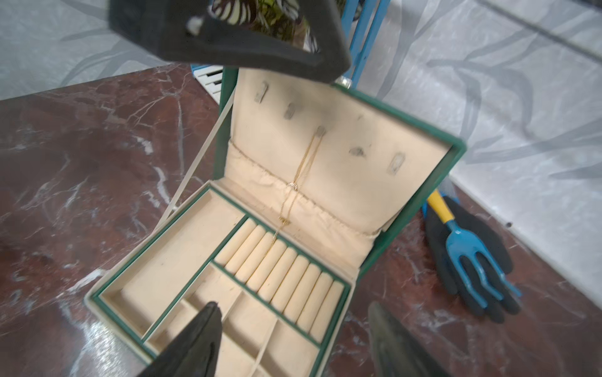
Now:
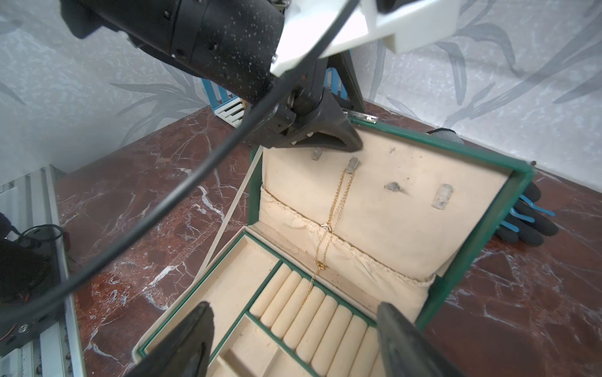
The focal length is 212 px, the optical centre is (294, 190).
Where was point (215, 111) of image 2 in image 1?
[195, 72]
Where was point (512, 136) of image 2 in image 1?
[499, 193]
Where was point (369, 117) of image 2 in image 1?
moved
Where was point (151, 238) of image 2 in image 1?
[81, 225]
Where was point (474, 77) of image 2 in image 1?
[484, 123]
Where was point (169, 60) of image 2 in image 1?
moved
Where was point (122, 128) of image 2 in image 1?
[68, 60]
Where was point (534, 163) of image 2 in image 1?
[510, 225]
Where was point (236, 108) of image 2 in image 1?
[220, 76]
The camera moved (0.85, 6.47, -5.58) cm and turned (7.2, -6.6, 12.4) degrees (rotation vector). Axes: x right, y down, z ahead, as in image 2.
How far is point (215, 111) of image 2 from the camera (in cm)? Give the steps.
Same point in image 1: (195, 72)
Lens distortion: small, but non-square pixels can throw off triangulation
Depth by eye: about 57.9 cm
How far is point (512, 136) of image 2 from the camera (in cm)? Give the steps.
Same point in image 1: (499, 193)
Lens distortion: small
Without the rotation = (499, 193) rotated by (-7.2, 6.6, -12.4) degrees = (549, 169)
Shift in x = 549 - 512 = 37 px
Pixels from centre = 549 - 294 = 255 px
Depth = (focal length * move right - pixels from centre * move ahead) / shift = (212 * 0.85 - 255 * (-5.58)) / 37 = (180.2 - (-1422.9)) / 37 = 1603.1 / 37 = 43.3 cm
